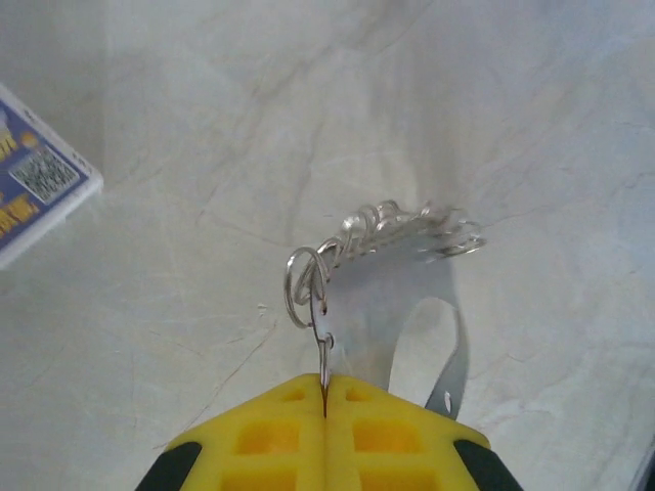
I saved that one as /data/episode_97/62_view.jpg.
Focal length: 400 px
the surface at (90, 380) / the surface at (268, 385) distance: 6.9 cm
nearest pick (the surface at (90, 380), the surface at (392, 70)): the surface at (90, 380)
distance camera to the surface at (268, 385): 17.5 cm
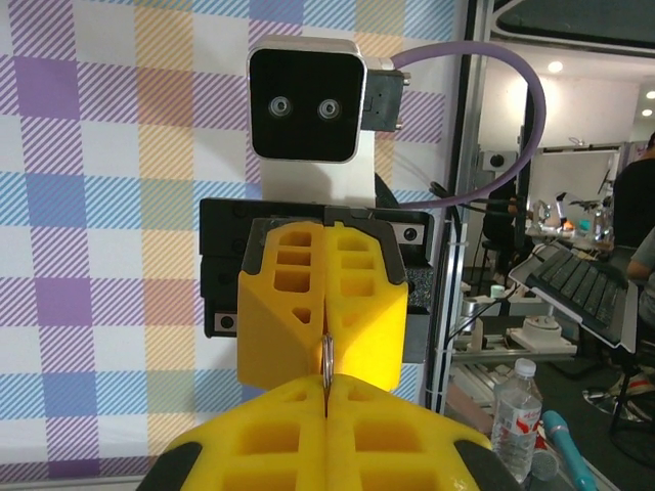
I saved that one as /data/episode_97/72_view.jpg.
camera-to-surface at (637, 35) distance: 399.1 cm
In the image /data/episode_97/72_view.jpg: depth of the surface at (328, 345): 9.4 cm
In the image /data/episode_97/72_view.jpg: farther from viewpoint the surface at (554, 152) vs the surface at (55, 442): the surface at (554, 152)
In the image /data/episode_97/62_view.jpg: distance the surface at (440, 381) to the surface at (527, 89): 21.5 cm
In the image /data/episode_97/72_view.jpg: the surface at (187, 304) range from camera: 72.2 cm
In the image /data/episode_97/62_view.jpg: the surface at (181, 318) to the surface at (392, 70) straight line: 17.4 cm
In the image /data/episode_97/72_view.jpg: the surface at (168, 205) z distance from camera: 68.3 cm
